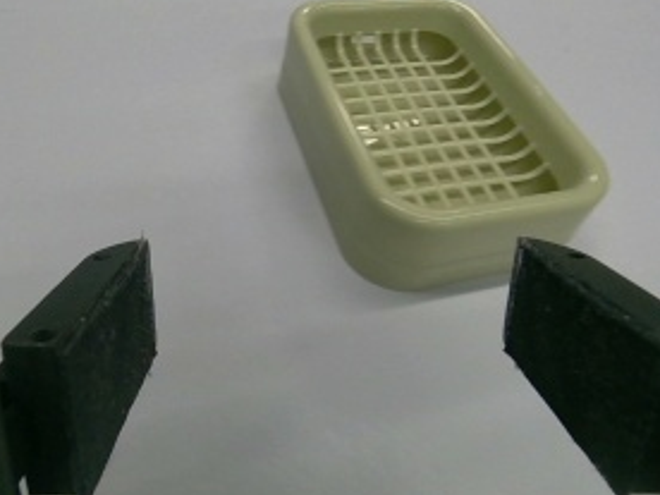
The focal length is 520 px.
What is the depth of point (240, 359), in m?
0.151
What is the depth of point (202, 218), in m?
0.180
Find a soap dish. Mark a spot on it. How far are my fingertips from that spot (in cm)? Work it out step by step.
Where the fingertips would meet: pixel (321, 276), depth ~ 11.4 cm
Soap dish: pixel (438, 135), depth ~ 19.5 cm
Ahead = object depth - fingertip depth = 19.5 - 11.4 = 8.1 cm
Right of the fingertips ~ 5.1 cm
Down from the fingertips ~ -4.8 cm
Straight-line distance = sqrt(ahead**2 + right**2 + down**2) = sqrt(8.1**2 + 5.1**2 + (-4.8)**2) = 10.7 cm
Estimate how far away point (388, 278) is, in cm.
16.7
